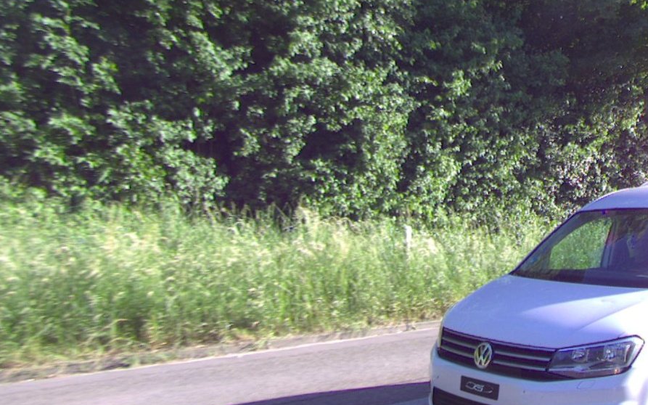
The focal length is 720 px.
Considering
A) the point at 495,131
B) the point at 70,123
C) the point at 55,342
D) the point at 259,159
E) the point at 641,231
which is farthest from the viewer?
the point at 495,131

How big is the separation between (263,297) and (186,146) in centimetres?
659

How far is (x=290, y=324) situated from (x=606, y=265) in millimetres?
4569

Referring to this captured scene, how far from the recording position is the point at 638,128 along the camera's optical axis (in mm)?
17668

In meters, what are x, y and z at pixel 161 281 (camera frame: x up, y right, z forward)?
(-0.89, -1.83, 8.72)

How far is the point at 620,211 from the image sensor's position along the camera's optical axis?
18.8ft

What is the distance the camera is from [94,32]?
37.6 ft

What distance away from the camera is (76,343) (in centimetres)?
752

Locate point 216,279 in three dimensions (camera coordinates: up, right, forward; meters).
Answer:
(-0.92, -1.29, 9.28)

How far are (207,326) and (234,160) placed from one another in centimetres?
546

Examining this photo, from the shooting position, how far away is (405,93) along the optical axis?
14161 mm

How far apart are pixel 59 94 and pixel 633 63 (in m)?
14.6

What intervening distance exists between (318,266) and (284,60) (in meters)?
4.05

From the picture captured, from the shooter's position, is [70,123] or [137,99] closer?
[70,123]

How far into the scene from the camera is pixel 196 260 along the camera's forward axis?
9.78 m

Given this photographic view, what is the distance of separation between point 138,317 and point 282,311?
63.2 inches

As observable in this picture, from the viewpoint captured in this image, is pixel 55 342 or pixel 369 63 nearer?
pixel 55 342

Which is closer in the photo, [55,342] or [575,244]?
[575,244]

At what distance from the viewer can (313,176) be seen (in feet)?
42.6

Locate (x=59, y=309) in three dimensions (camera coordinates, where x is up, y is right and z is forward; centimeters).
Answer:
(-100, -251, 750)

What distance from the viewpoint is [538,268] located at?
547cm

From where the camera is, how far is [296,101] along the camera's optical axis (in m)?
13.0

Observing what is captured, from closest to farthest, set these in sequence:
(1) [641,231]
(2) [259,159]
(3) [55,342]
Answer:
1. (1) [641,231]
2. (3) [55,342]
3. (2) [259,159]
